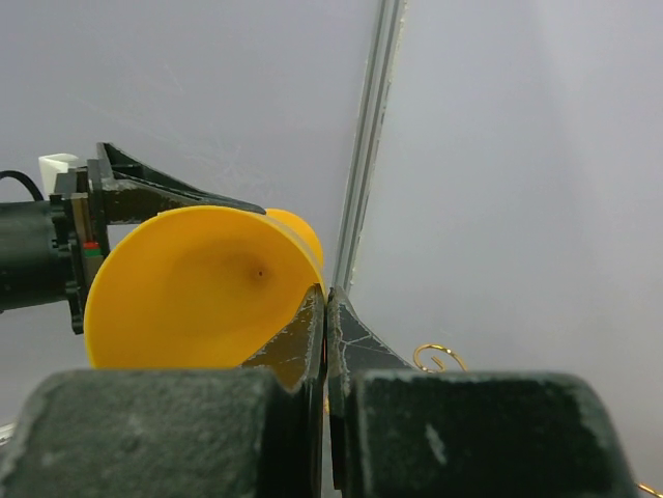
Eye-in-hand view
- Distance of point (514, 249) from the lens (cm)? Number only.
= 52.9
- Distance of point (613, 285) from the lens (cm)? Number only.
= 43.4
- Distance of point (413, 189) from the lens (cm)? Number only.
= 67.2
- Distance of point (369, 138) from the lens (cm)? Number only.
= 72.1
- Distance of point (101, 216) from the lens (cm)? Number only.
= 18.4
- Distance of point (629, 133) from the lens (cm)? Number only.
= 40.1
